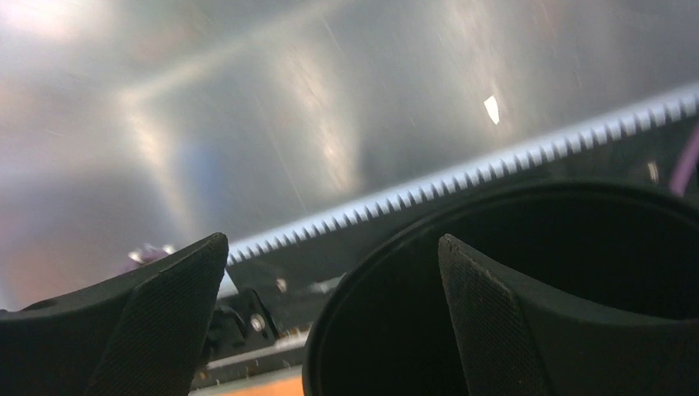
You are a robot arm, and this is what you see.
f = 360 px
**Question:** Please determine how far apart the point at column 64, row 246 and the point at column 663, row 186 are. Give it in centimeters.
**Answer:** 60.2 centimeters

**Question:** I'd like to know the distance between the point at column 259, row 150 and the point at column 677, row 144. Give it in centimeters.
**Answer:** 35.9 centimeters

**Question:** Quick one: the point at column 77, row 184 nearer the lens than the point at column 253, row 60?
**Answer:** no

